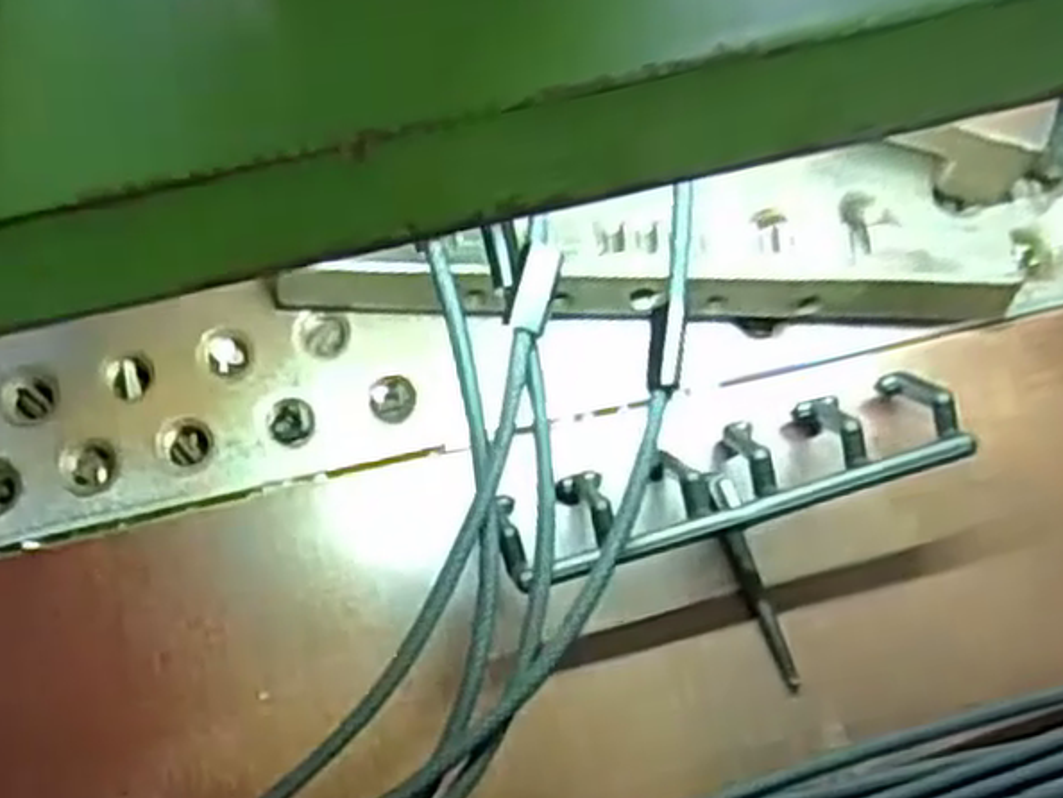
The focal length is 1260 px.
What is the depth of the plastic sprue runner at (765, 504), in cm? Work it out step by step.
Edge pixels: (518, 588), (975, 440)
True span ≈ 11.0 cm
Apparent span = √((975 - 518)² + (588 - 440)²) = 480 px
Distance = focal length · true span / apparent span = 1260 · 11.0 / 480 = 28.9 cm
